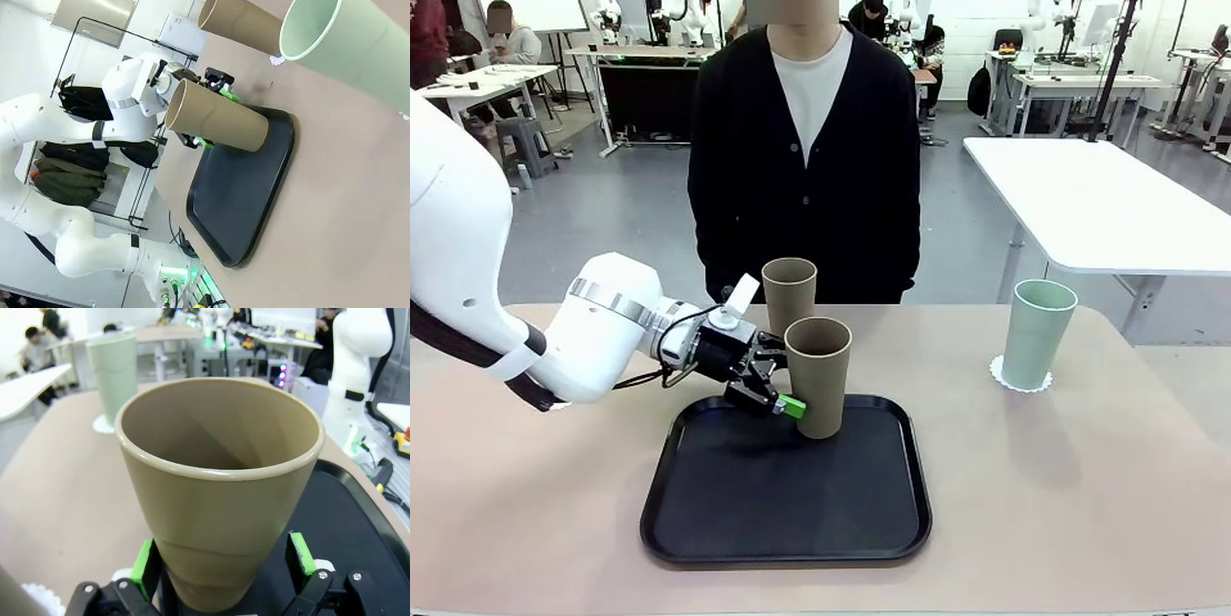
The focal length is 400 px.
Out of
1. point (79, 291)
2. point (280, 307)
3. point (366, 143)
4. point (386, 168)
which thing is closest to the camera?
point (386, 168)

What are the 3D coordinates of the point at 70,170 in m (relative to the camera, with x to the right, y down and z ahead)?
(-1.397, 0.152, 4.049)

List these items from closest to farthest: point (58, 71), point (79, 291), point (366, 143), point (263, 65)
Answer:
1. point (366, 143)
2. point (263, 65)
3. point (58, 71)
4. point (79, 291)

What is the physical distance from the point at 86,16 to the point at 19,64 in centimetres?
87.7

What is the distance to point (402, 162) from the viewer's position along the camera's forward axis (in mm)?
379

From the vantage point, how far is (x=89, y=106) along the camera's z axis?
401.5cm

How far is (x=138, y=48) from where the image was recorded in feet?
14.084

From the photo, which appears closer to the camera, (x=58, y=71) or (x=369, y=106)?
(x=369, y=106)

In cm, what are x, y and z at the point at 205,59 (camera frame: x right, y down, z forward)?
(0.0, -28.3, 118.8)

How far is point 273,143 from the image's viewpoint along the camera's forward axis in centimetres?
63.8

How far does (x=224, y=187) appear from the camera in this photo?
764mm

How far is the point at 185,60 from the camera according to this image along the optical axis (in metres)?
4.426

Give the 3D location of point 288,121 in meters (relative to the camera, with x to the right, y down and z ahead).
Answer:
(0.127, -0.051, 0.608)

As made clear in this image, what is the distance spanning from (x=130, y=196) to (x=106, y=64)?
4.975 feet

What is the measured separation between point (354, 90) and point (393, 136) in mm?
107

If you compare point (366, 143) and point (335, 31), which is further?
point (366, 143)

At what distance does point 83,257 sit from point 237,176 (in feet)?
1.750

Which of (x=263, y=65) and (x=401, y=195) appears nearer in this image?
(x=401, y=195)

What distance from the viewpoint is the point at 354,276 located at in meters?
0.387

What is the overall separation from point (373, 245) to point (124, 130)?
63.2 centimetres

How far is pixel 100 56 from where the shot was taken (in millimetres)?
4189

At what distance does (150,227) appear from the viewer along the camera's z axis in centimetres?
432.2

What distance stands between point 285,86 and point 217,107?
12.8cm
